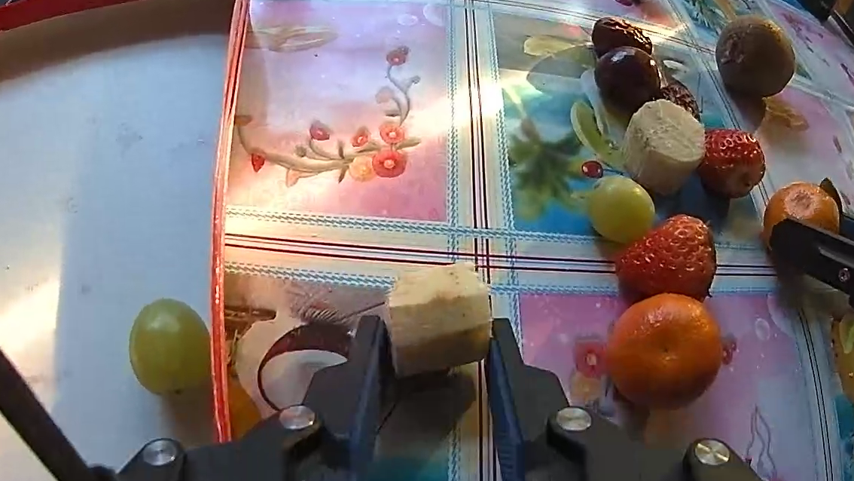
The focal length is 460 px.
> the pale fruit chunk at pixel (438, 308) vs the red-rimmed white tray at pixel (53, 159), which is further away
red-rimmed white tray
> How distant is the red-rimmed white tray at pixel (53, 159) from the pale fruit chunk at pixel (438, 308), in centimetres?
15.9
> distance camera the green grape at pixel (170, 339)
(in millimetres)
96
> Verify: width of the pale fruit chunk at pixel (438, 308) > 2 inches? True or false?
false
